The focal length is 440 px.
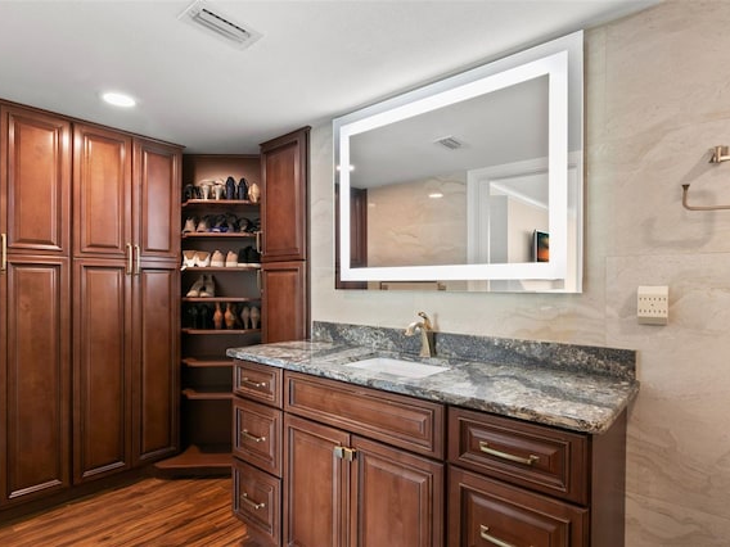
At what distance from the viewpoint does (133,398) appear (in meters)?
2.84

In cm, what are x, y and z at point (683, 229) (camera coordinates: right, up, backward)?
(106, 15, -143)

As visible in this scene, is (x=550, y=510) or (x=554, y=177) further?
(x=554, y=177)

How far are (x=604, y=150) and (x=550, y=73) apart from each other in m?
0.37

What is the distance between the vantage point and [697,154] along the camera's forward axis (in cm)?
141

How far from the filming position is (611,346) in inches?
61.9

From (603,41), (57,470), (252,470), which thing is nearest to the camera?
(603,41)

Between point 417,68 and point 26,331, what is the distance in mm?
2473

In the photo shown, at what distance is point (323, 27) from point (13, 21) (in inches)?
44.7

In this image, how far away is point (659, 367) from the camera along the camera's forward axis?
1474 millimetres

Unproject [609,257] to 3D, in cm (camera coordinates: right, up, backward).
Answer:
(90, 6, -159)

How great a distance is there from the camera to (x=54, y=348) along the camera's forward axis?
8.26ft

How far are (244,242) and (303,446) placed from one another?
197 cm

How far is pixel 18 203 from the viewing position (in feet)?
7.84

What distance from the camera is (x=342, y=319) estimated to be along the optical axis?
8.36ft

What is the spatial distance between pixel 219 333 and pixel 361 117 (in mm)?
1812

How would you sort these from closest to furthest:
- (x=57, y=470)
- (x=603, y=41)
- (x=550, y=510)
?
(x=550, y=510), (x=603, y=41), (x=57, y=470)

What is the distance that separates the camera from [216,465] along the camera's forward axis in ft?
9.55

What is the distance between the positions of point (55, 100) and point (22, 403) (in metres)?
1.64

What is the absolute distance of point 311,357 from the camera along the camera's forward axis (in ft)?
6.77

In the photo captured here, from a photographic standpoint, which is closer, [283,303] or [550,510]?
[550,510]

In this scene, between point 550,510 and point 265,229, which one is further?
point 265,229

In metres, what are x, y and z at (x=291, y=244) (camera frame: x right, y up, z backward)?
(-0.47, 0.19, -2.79)
